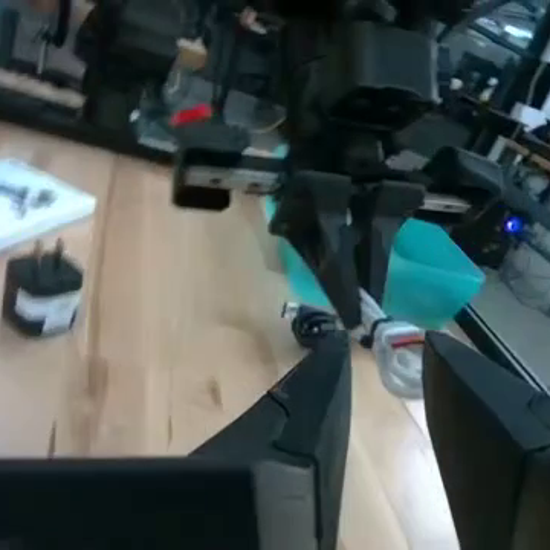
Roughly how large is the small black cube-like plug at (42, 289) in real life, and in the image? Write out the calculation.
Real size ~ 4.8 cm
Opposite edges: (39, 335), (45, 252)
Apparent size = sqrt((45 - 39)**2 + (335 - 252)**2) = 83 px
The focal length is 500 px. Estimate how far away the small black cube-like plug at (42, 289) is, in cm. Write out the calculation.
Depth = focal length * real size / apparent size = 500 * 4.8 / 83 = 28.9 cm
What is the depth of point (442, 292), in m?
0.471
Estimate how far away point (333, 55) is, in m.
0.252
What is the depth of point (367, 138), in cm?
26.9
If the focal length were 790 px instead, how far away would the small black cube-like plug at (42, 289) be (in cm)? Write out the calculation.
Depth = focal length * real size / apparent size = 790 * 4.8 / 83 = 45.7 cm
